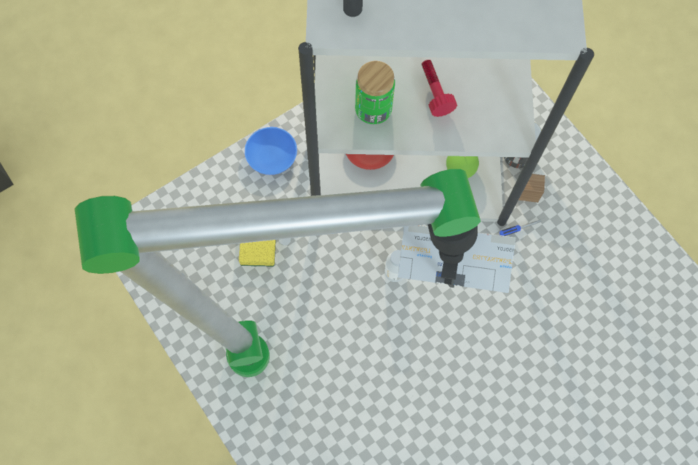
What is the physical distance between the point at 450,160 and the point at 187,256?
0.59m

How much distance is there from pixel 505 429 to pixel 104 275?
4.671ft

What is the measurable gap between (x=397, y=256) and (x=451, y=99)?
1.154ft

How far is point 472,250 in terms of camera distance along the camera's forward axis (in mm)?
1327

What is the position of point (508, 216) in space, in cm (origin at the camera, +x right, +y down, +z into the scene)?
(33.1, -3.2, 172.2)

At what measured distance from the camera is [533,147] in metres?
1.44

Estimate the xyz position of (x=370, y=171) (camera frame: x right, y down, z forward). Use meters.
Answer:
(0.046, -0.131, 1.792)

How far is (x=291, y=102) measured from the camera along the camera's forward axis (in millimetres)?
2758

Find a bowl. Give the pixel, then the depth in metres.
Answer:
(270,150), 1.822 metres

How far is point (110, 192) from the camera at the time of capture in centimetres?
263.9

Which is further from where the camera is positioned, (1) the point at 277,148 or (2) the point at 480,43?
(1) the point at 277,148

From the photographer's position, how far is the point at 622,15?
288.9 cm

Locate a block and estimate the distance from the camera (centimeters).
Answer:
[534, 189], 173.6 centimeters

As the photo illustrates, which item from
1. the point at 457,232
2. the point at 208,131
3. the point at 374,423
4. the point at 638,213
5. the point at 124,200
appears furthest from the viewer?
the point at 208,131

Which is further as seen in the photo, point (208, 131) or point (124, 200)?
point (208, 131)

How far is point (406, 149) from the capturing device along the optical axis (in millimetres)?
1459

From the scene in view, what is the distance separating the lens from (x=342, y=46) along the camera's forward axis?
1160mm

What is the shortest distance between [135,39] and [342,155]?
53.06 inches

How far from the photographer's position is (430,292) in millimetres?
1718
